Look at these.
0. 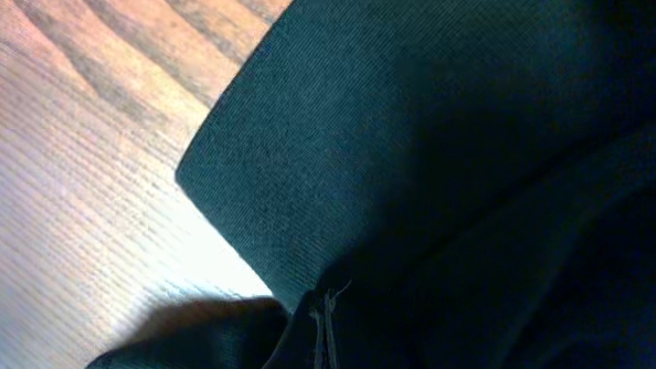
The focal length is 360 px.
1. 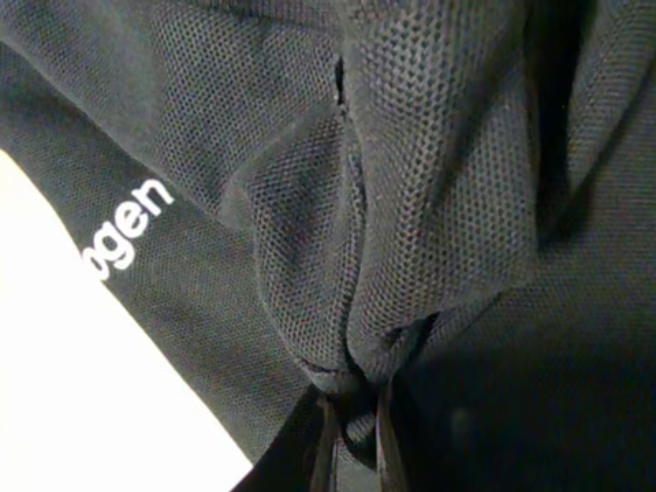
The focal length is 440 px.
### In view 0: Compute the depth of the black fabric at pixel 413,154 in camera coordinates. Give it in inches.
3.7 inches

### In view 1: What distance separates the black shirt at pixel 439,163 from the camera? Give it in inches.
2.7 inches

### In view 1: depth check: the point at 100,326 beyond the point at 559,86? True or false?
true

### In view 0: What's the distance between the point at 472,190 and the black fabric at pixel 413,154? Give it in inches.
0.7 inches

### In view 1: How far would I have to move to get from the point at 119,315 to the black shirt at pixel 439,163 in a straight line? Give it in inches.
4.1 inches

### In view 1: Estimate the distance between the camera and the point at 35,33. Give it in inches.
4.2 inches

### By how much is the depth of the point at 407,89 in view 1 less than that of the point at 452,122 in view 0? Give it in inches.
0.9 inches

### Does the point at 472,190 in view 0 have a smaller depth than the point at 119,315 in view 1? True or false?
true

